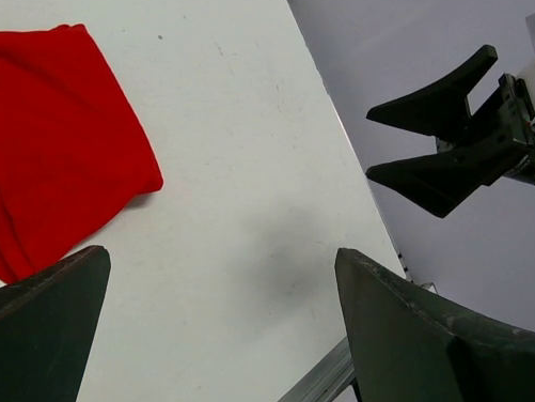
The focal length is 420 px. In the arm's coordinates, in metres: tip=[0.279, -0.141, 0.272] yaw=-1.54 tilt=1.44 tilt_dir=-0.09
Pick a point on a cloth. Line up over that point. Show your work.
Cloth: pixel (26, 148)
Spot straight below the gripper: (3, 352)
Offset right in the picture ≈ -0.034 m (measured parallel to the ground, though from here the point appears right of the landing spot)
Offset up in the picture ≈ 0.151 m
Picture right, in the arm's axes = (cos(yaw), sin(yaw)) = (cos(-1.54), sin(-1.54)) = (0.031, -1.000)
Picture up, in the arm's axes = (-sin(yaw), cos(yaw)) = (1.000, 0.031)
Move = offset right × picture right + offset up × picture up = -0.034 × (0.031, -1.000) + 0.151 × (1.000, 0.031) = (0.150, 0.039) m
New position = tip + move = (0.279, -0.141) + (0.150, 0.039) = (0.429, -0.102) m
Length of the move = √(0.150² + 0.039²) = 0.155 m
Lined up already (within 0.02 m)? 0.155 ≥ 0.02, so no
